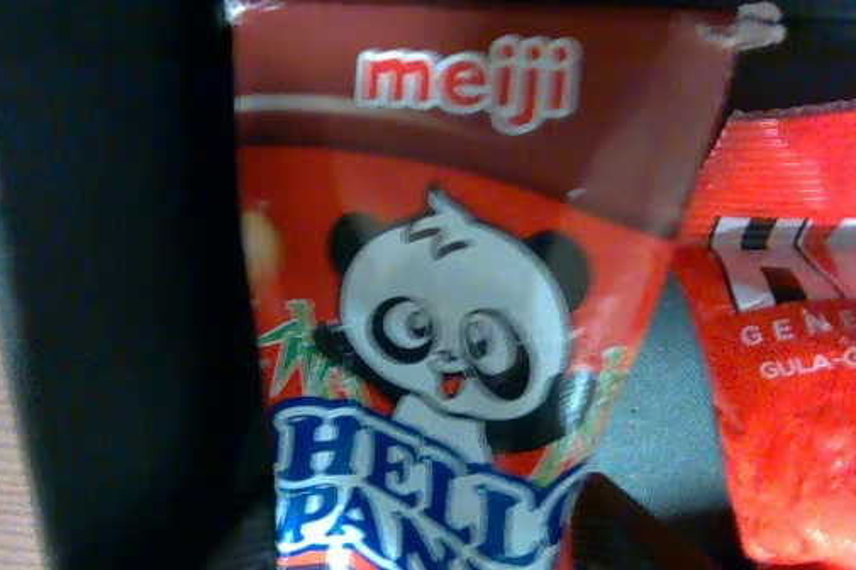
Relative to the gripper, how far over to the left or right is the Meiji panda snack packet located at (504, 185), in cm?

1.0cm right

What's the vertical misalignment between the gripper heading and the Meiji panda snack packet located at (504, 185), seen in the wrist cam, in cm?

5.7cm up

Checking: how far is the Meiji panda snack packet located at (504, 185) from my camera right now, in cm?

6.2cm

